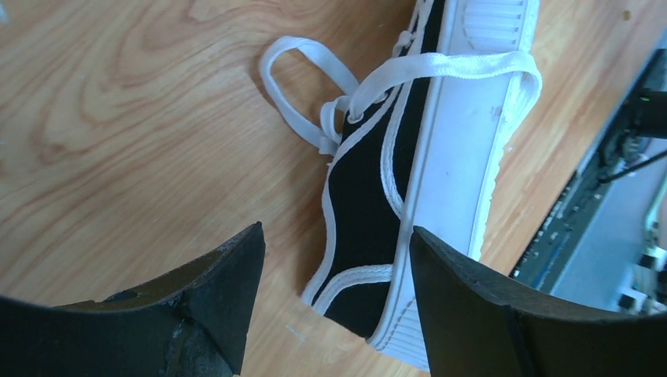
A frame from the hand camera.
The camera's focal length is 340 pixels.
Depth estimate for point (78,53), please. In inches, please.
4.7 in
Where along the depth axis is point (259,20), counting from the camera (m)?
0.154 m
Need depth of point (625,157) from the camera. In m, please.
0.480 m
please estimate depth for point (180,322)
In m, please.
0.070 m
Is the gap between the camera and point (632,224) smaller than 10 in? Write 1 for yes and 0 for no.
0
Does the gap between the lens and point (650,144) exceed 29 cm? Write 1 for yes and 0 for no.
1
